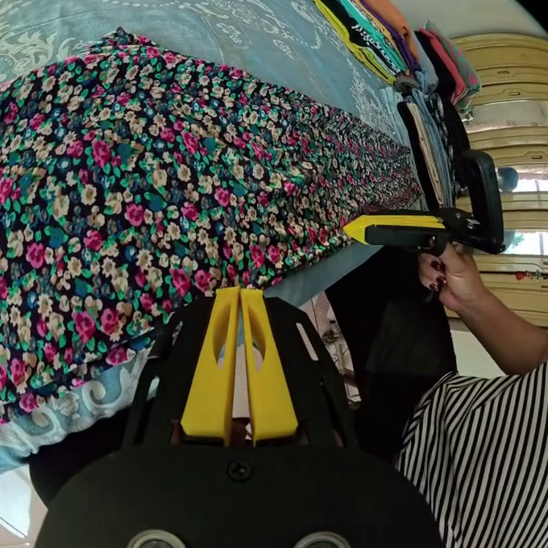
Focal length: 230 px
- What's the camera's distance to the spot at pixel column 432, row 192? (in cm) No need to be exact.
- From where the picture was taken, the spot at pixel column 432, row 192 is about 59 centimeters away.
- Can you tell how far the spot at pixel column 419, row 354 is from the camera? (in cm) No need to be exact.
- In this image, the depth of the spot at pixel column 419, row 354 is roughly 36 centimeters.
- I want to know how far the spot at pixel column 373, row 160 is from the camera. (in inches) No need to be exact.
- The distance from the camera to the spot at pixel column 373, row 160 is 16 inches.
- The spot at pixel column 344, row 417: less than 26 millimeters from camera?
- No
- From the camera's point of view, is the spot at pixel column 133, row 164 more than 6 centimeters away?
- Yes
